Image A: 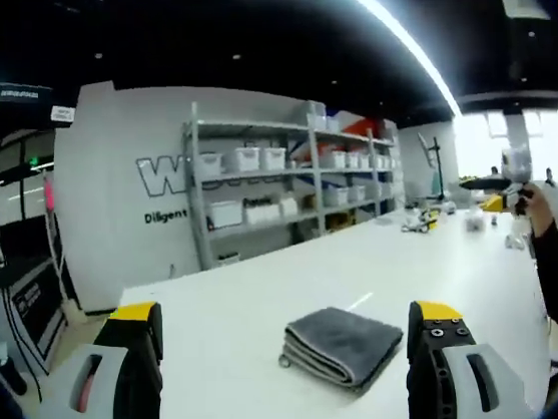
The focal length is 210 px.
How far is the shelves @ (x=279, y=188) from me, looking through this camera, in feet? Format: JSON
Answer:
{"answer_ft": 10.3}
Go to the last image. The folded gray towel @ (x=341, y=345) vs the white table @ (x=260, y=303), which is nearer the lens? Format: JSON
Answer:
{"answer": "folded gray towel"}
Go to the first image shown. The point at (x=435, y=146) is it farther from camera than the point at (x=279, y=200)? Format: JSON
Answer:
{"answer": false}
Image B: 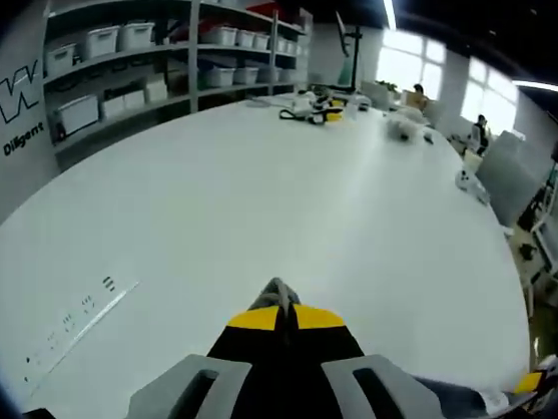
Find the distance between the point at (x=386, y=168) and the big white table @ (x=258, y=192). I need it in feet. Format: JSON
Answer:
{"answer_ft": 1.1}
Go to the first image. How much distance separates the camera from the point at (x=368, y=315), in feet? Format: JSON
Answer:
{"answer_ft": 1.5}
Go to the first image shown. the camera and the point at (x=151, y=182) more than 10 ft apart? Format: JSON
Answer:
{"answer": false}
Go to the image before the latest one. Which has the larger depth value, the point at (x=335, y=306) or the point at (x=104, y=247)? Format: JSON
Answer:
{"answer": "point at (x=104, y=247)"}
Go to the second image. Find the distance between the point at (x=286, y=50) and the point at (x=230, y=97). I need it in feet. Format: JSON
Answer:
{"answer_ft": 4.1}
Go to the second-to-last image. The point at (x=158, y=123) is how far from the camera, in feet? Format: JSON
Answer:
{"answer_ft": 6.9}
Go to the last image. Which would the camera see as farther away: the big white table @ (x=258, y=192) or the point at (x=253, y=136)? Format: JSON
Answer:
{"answer": "point at (x=253, y=136)"}
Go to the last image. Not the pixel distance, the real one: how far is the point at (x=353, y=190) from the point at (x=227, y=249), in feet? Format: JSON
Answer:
{"answer_ft": 0.8}
